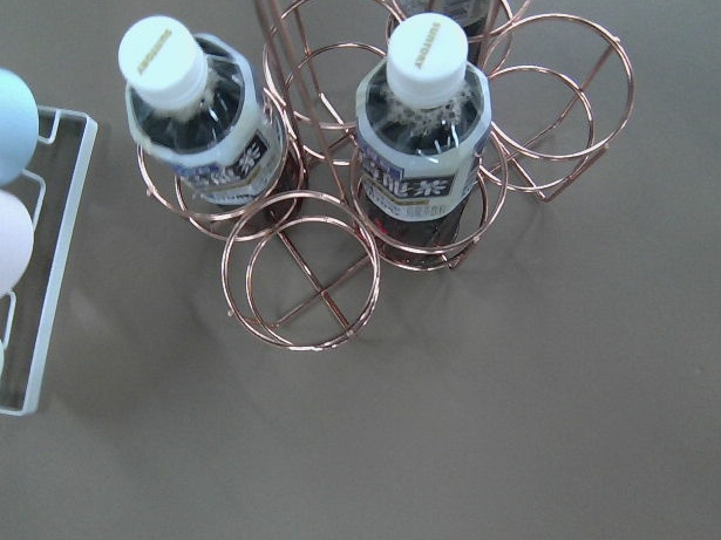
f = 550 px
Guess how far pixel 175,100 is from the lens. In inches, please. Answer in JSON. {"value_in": 8.7}
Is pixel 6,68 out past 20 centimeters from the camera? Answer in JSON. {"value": true}
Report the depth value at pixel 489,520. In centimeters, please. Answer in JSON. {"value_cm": 37.7}
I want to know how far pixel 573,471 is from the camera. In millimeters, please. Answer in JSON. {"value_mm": 381}
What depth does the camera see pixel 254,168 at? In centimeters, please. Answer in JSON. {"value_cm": 28.3}
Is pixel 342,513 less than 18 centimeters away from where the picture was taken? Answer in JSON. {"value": false}
